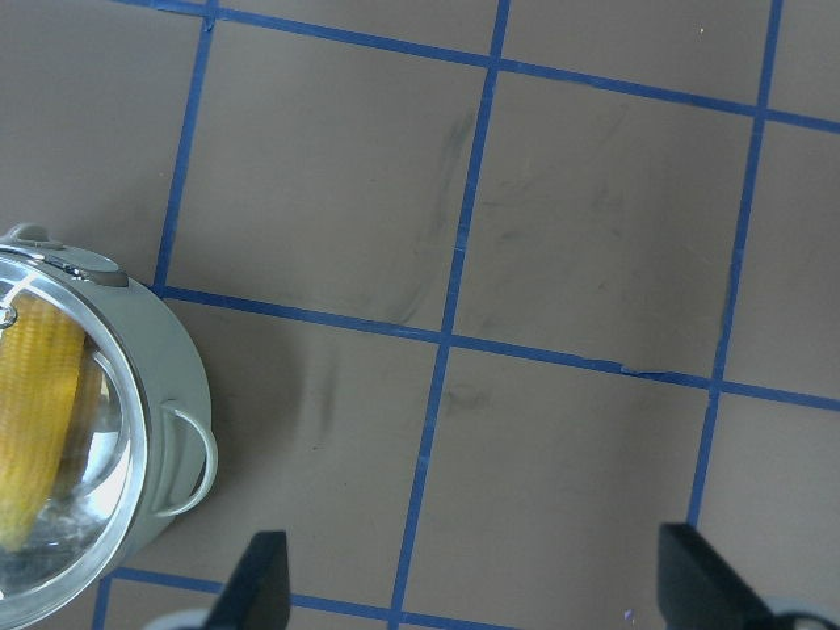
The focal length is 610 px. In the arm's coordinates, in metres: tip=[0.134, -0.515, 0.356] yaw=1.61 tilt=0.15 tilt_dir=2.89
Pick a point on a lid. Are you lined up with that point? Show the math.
Lid: pixel (71, 399)
Going straight down, the gripper lands at: (422, 404)
Offset right in the picture ~ -0.255 m
Offset up in the picture ~ 0.016 m
Picture right, in the arm's axes = (cos(yaw), sin(yaw)) = (cos(1.61), sin(1.61)) = (-0.039, 0.999)
Picture up, in the arm's axes = (-sin(yaw), cos(yaw)) = (-0.999, -0.039)
Move = offset right * picture right + offset up * picture up = -0.255 * (-0.039, 0.999) + 0.016 * (-0.999, -0.039) = (-0.006, -0.255) m
New position = tip + move = (0.134, -0.515) + (-0.006, -0.255) = (0.128, -0.770) m
Length of the move = sqrt((-0.006)**2 + (-0.255)**2) = 0.255 m
Lined up (within 0.02 m)? 0.255 >= 0.02, so no
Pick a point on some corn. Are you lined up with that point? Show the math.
Corn: pixel (42, 348)
Going straight down, the gripper lands at: (422, 404)
Offset right in the picture ~ -0.261 m
Offset up in the picture ~ 0.053 m
Picture right, in the arm's axes = (cos(yaw), sin(yaw)) = (cos(1.61), sin(1.61)) = (-0.039, 0.999)
Picture up, in the arm's axes = (-sin(yaw), cos(yaw)) = (-0.999, -0.039)
Move = offset right * picture right + offset up * picture up = -0.261 * (-0.039, 0.999) + 0.053 * (-0.999, -0.039) = (-0.043, -0.263) m
New position = tip + move = (0.134, -0.515) + (-0.043, -0.263) = (0.091, -0.778) m
Length of the move = sqrt((-0.043)**2 + (-0.263)**2) = 0.266 m
Lined up (within 0.02 m)? 0.266 >= 0.02, so no
